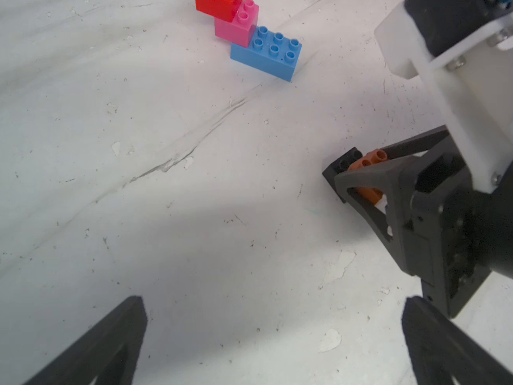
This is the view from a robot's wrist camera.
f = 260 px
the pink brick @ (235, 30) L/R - left
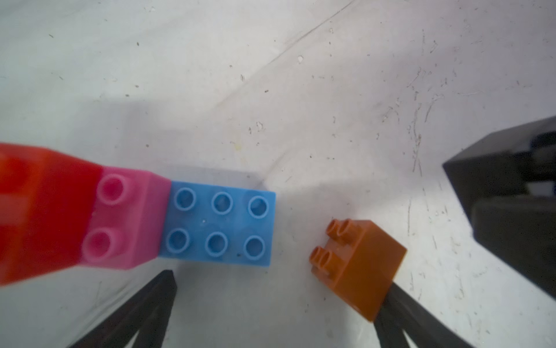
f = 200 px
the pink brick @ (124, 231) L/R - left
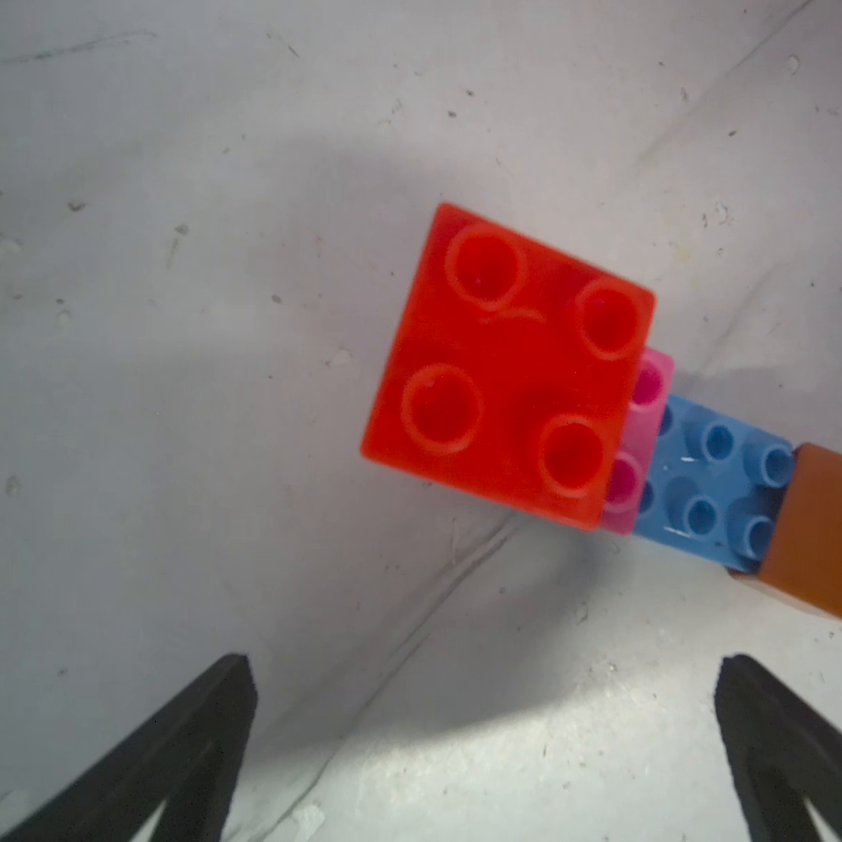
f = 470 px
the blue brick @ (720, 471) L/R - right
